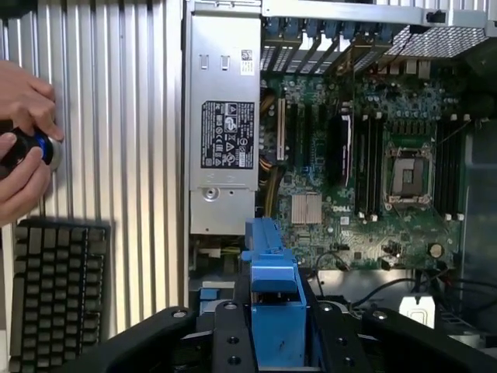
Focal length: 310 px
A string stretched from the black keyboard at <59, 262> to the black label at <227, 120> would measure 324 millimetres.
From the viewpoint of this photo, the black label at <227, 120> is 293 millimetres away.
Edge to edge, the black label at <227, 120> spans 49 millimetres.
